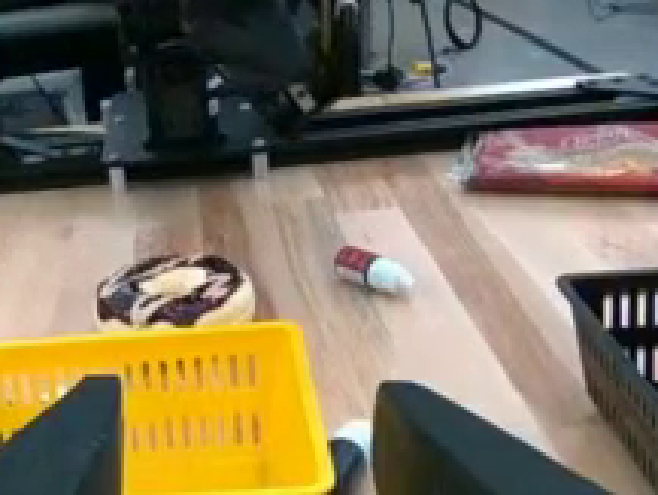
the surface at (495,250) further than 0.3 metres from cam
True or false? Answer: true
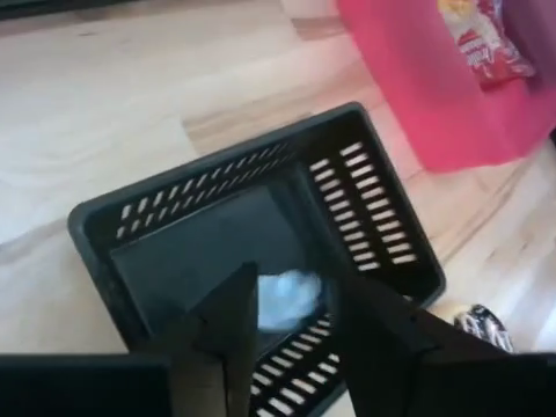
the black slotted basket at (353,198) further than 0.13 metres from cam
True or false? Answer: true
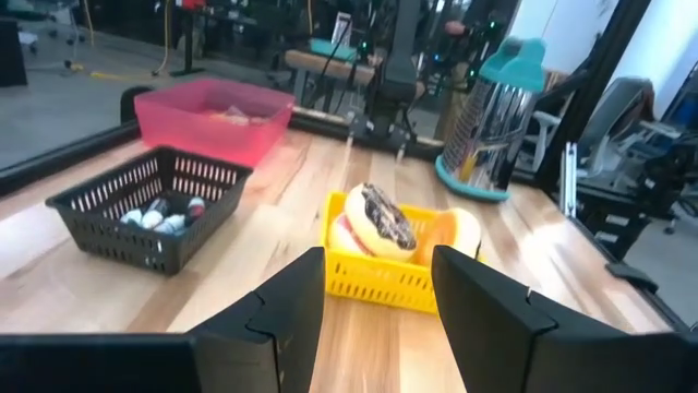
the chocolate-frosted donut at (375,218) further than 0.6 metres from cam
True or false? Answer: false
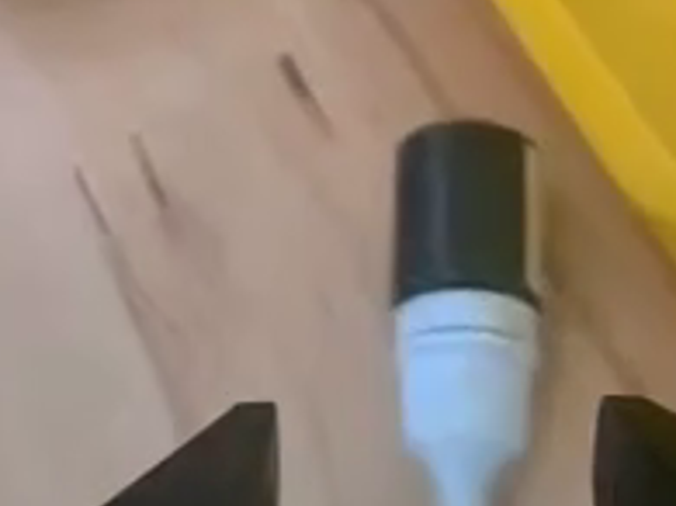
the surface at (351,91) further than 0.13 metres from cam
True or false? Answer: true
